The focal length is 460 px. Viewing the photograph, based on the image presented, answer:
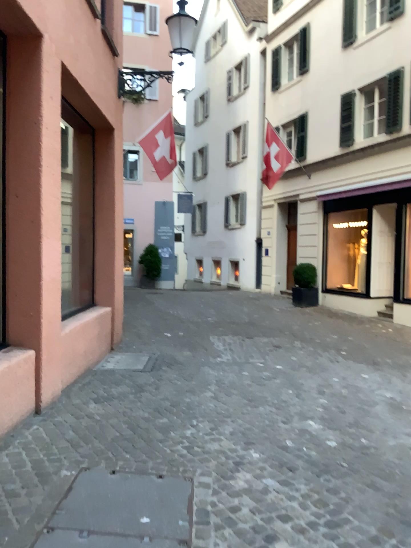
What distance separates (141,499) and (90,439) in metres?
0.90

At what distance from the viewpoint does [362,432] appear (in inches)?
154

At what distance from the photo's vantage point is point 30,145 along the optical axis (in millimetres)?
3848

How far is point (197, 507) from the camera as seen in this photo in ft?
8.19

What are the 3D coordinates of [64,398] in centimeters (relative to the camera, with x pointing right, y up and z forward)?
(-128, -118, 416)

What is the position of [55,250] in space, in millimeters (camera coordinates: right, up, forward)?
(-1369, 161, 4199)

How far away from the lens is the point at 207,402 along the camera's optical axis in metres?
4.34

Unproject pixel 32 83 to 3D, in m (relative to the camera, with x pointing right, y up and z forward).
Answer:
(-1.44, 1.55, 3.83)

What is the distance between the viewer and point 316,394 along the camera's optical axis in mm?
4859

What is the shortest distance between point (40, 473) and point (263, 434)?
1.72 metres

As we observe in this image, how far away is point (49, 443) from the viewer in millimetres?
3164

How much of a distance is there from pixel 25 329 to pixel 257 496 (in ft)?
7.67

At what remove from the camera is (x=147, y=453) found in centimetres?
313

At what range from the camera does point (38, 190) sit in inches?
153

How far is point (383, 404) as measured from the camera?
4742 mm

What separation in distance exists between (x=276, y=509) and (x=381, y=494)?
0.75 meters
